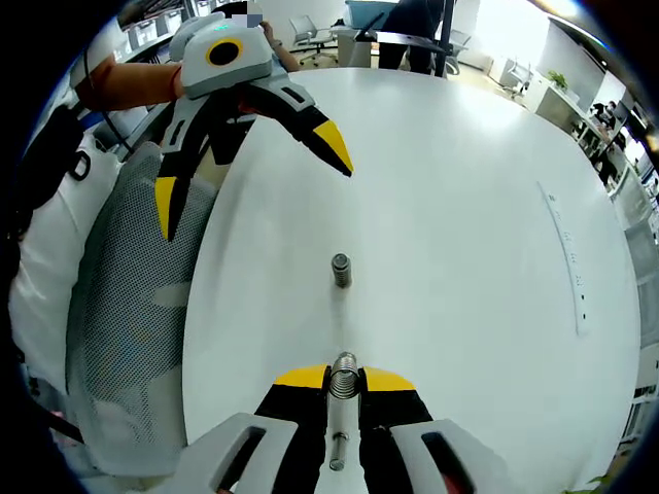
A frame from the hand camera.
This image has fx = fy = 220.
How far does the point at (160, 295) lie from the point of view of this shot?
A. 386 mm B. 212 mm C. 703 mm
B
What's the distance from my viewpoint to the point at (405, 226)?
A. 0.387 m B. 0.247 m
B
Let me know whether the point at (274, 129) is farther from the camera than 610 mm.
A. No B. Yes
A
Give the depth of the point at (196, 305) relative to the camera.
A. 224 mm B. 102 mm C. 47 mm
A
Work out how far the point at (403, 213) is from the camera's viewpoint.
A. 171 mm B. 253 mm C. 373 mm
B
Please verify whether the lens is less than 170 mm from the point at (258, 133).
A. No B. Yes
A
